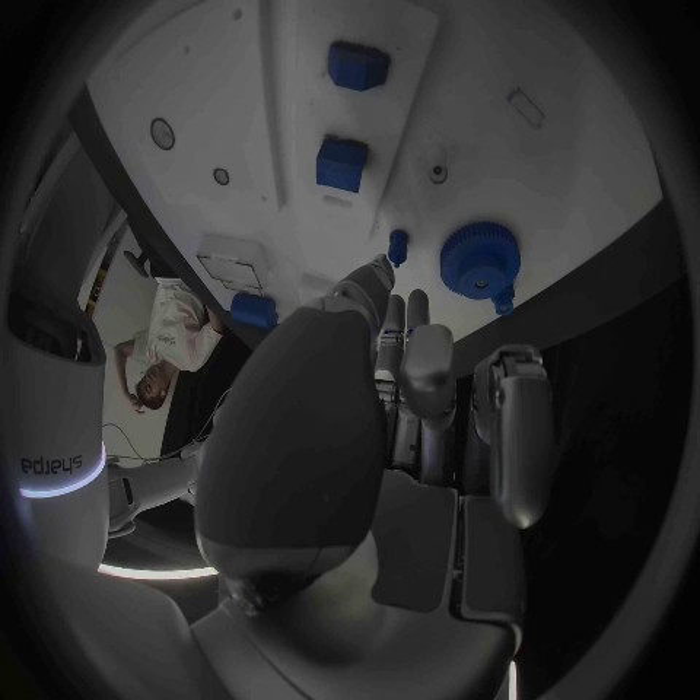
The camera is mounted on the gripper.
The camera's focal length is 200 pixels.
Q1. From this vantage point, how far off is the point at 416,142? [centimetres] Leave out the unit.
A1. 7.6

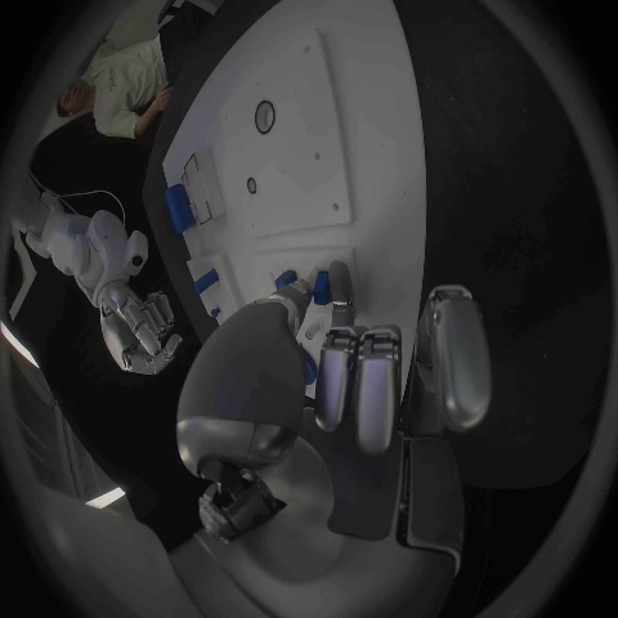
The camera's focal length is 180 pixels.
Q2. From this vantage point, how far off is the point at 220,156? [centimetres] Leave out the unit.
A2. 14.9

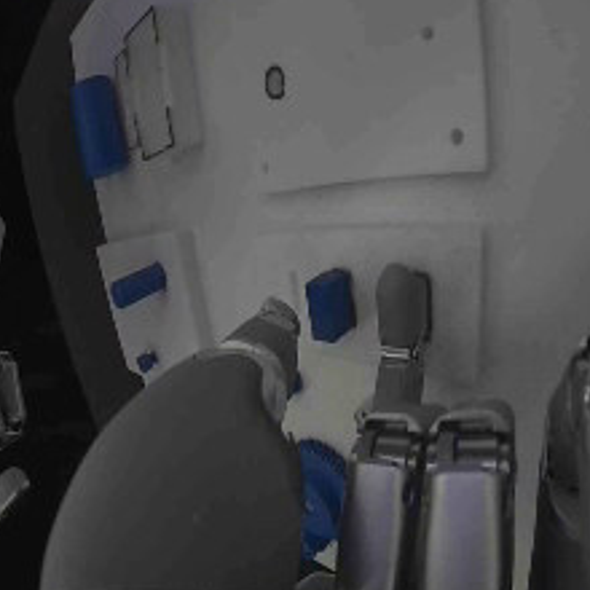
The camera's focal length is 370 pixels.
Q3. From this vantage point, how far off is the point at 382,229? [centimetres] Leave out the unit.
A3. 14.3

